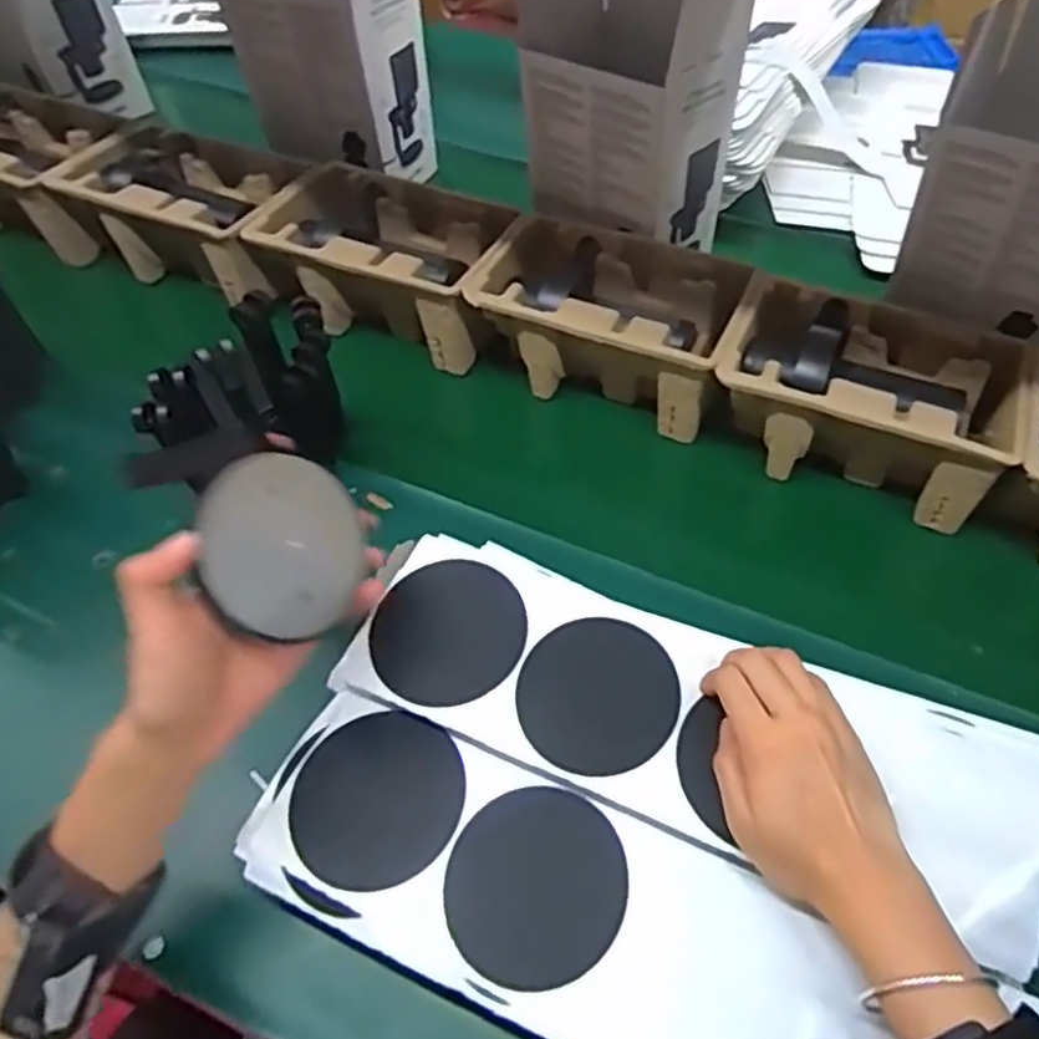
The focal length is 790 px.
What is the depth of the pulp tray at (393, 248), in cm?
77.0
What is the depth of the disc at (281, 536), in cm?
40.9
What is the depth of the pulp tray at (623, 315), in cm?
71.4
